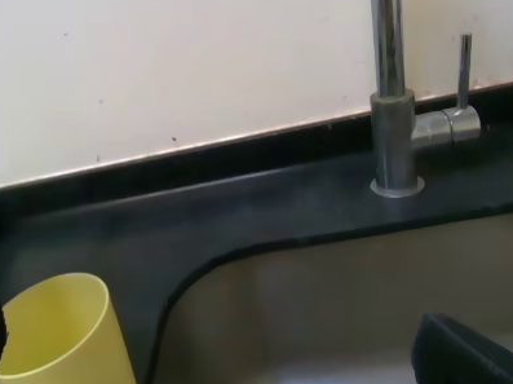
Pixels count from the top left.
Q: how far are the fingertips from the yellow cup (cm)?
13.7cm
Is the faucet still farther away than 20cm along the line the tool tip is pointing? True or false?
true
